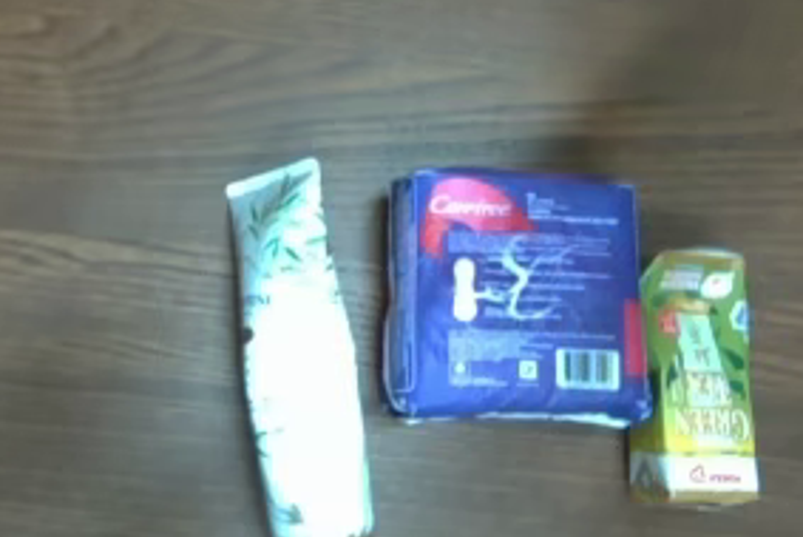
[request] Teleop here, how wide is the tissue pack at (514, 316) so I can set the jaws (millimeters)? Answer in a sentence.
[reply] The real width of the tissue pack at (514, 316) is roughly 124 mm.
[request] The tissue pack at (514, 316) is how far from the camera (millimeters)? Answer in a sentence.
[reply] The picture puts the tissue pack at (514, 316) at a depth of 457 mm.
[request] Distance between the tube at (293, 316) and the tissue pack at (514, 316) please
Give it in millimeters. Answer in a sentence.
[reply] The real-world distance between the tube at (293, 316) and the tissue pack at (514, 316) is approximately 110 mm.
